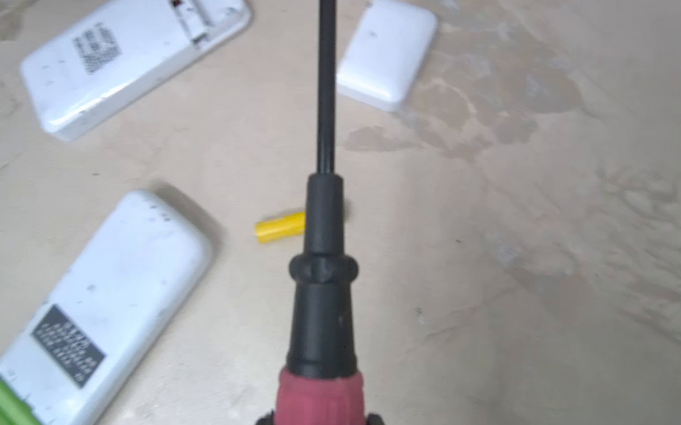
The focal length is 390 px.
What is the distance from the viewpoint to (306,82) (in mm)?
214

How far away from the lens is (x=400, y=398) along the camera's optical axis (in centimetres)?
17.3

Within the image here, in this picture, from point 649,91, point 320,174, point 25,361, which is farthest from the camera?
point 649,91

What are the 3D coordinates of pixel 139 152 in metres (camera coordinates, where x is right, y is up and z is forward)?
(-0.112, 0.031, 0.211)

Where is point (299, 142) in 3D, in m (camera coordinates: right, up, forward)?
(-0.022, 0.034, 0.205)

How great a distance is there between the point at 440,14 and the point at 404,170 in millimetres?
86

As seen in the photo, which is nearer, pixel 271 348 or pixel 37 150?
pixel 271 348

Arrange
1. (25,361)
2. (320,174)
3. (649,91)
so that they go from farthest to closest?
(649,91), (25,361), (320,174)

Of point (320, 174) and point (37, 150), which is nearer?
point (320, 174)

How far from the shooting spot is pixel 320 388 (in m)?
0.080

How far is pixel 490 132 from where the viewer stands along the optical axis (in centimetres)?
20.0

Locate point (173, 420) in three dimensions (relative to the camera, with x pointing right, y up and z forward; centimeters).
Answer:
(-7.9, -9.2, 17.6)

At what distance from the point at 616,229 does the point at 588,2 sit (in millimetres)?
113

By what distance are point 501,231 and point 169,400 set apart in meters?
0.174

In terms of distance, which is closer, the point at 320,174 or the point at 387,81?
the point at 320,174

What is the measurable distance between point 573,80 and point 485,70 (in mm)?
42

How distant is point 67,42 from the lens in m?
0.211

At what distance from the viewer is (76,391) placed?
165mm

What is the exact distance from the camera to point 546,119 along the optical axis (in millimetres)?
199

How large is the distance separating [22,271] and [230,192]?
0.122m

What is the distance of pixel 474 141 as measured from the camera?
19.9 cm

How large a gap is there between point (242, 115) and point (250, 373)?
0.126 metres

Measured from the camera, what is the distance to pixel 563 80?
0.204 meters
